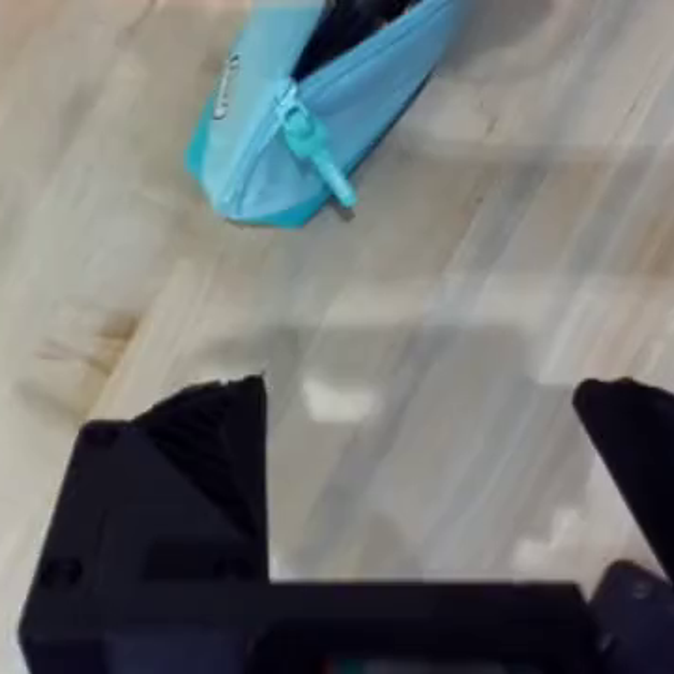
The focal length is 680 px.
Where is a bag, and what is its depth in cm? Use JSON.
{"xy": [313, 96], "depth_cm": 30.1}
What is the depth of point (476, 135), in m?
0.386
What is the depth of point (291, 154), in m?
0.328
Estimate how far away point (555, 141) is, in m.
0.381
